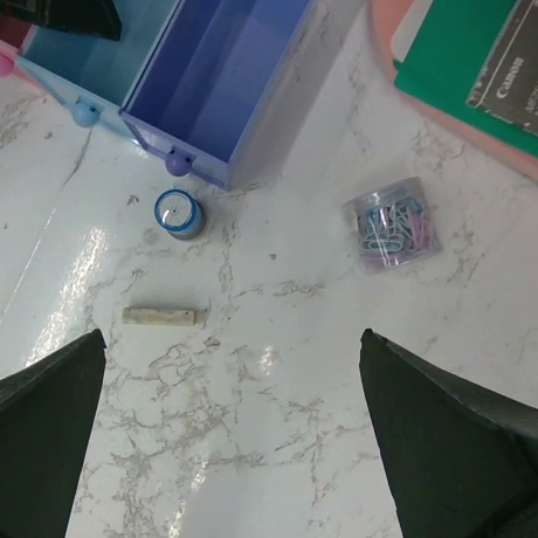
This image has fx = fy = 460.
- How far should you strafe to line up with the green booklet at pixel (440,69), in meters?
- Right: 0.149 meters.
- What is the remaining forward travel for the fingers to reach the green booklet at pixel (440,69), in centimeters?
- 24.2 centimeters.
